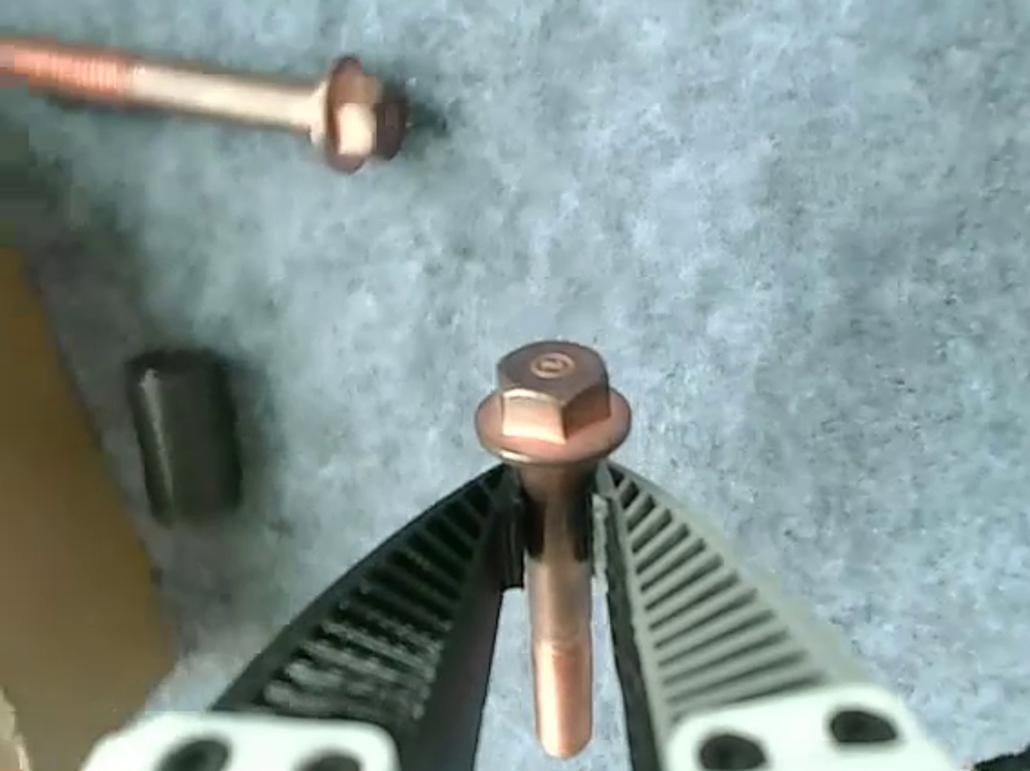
Looking at this photo, what's the depth of the black sleeve?
A: 0.16 meters
B: 0.05 meters
C: 0.09 meters
A
Quick one: depth of the copper bolt?
A: 0.06 meters
B: 0.19 meters
C: 0.10 meters
C
